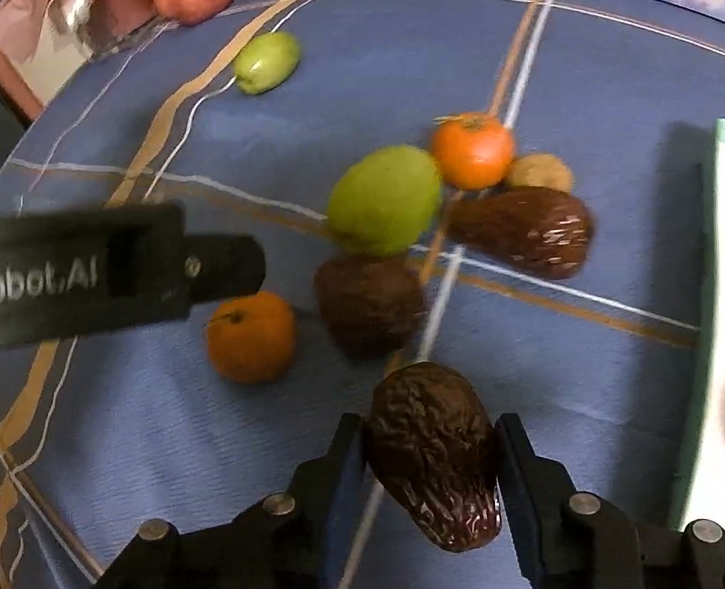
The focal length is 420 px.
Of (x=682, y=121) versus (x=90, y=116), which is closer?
(x=682, y=121)

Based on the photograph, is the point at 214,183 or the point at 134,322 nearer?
the point at 134,322

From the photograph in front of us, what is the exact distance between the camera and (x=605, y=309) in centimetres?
13.7

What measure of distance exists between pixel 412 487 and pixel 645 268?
12.2cm

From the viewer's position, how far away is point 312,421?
0.491 feet

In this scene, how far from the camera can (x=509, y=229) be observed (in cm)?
13.8

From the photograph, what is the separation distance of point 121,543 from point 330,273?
0.521 ft

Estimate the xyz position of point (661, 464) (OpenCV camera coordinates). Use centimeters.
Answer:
(10.1, 5.8, 10.8)

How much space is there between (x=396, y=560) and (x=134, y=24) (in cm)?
61.0

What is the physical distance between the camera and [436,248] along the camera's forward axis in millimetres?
167

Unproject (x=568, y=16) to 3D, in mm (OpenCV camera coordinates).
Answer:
(131, -196, 217)

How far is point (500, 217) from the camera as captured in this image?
14.1 centimetres

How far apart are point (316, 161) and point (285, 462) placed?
14.2 centimetres

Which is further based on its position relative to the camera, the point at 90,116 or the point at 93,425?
the point at 90,116

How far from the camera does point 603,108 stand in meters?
0.175

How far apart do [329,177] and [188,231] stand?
0.269 feet

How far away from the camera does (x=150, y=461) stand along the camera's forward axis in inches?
6.35

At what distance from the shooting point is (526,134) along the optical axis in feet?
0.588

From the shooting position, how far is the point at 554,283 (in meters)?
0.147

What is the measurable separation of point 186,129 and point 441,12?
0.633 feet

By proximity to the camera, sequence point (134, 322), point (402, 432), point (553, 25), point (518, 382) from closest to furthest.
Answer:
1. point (134, 322)
2. point (402, 432)
3. point (518, 382)
4. point (553, 25)

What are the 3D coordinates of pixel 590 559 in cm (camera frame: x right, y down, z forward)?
(3.8, 4.6, 5.4)

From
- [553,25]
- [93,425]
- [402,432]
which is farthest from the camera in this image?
[553,25]
